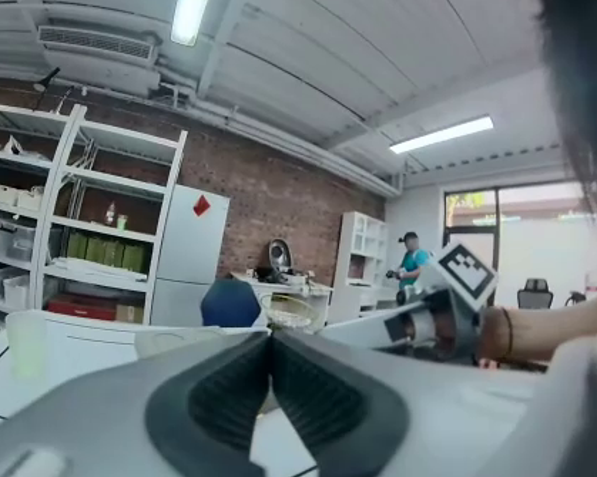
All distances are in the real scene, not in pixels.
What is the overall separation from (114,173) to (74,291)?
1.33 meters

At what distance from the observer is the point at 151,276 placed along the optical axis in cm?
148.5

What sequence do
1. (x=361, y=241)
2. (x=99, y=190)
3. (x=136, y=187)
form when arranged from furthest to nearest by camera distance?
(x=361, y=241) > (x=99, y=190) > (x=136, y=187)

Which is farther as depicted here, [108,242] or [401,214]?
[401,214]

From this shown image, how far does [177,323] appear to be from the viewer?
64.84 inches

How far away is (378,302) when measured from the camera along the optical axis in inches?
129.82

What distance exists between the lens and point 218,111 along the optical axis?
2.00m

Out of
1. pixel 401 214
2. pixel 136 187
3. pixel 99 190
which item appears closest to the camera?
pixel 136 187

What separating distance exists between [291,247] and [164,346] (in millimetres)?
2646

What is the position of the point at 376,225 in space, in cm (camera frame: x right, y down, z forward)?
(135.0, -21.1, 366.8)

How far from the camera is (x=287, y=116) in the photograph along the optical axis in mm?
2572

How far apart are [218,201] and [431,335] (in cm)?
190.1

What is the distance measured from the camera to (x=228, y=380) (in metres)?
0.07

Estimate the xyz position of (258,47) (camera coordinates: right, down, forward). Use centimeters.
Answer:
(-30.1, -174.0, 152.0)

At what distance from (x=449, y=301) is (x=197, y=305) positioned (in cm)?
196.1

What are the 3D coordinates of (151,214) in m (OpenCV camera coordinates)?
(-1.553, -0.249, 1.949)

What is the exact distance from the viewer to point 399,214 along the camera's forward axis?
12.971 ft

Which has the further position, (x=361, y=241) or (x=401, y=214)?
(x=401, y=214)

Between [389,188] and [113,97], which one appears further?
[389,188]

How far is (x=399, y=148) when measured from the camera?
7.889 ft

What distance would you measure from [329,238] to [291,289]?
1.36 m

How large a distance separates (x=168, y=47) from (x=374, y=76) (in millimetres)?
2053

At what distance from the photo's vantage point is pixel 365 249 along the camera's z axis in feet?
11.56
